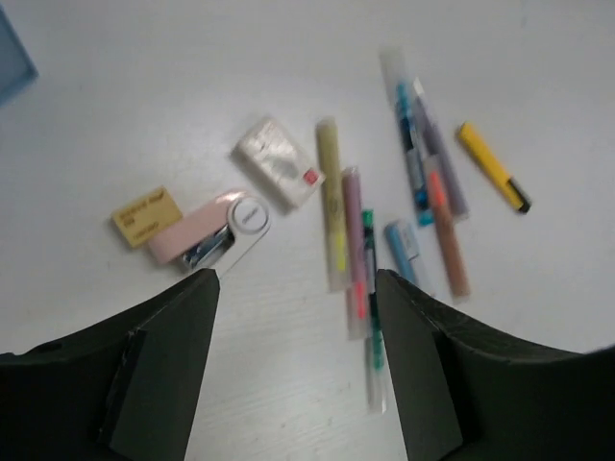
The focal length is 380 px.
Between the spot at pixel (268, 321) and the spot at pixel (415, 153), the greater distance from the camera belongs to the spot at pixel (415, 153).
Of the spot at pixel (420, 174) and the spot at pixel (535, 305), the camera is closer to the spot at pixel (420, 174).
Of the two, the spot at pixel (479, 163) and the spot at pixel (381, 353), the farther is the spot at pixel (479, 163).
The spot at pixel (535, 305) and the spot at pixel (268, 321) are 9.8 inches apart.
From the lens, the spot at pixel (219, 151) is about 9.3 inches away.
